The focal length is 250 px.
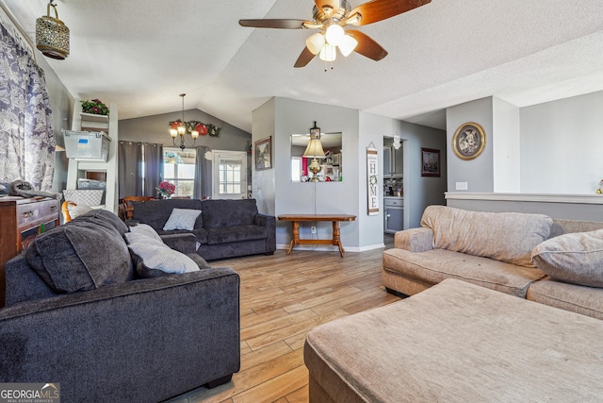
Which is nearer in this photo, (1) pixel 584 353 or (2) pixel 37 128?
(1) pixel 584 353

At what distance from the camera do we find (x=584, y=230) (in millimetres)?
1862

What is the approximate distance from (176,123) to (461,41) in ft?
16.5

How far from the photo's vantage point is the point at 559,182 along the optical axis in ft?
12.5

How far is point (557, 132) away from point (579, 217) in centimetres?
254

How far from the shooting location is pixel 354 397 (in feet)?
2.40

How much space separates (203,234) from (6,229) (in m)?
2.38

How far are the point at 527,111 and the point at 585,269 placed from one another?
12.6 feet

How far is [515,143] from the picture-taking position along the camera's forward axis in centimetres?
403

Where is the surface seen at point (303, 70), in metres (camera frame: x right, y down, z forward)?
(0.03, -1.69, 3.27)

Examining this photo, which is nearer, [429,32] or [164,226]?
[429,32]

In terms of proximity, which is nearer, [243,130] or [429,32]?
[429,32]

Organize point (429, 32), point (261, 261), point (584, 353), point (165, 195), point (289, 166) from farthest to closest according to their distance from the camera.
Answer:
1. point (165, 195)
2. point (289, 166)
3. point (261, 261)
4. point (429, 32)
5. point (584, 353)

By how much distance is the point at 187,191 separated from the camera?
21.1 feet

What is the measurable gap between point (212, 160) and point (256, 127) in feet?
7.44

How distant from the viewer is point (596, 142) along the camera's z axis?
3.48 meters

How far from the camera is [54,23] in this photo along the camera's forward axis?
1841mm

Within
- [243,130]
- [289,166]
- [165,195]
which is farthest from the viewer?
[243,130]

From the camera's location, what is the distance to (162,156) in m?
6.08

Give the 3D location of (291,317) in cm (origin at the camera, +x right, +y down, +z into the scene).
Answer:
(-8, 91, 199)

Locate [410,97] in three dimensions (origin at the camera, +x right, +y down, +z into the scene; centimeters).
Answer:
(162, -154, 376)

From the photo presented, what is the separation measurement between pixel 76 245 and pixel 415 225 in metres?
5.34

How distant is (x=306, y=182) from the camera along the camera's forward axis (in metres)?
4.28
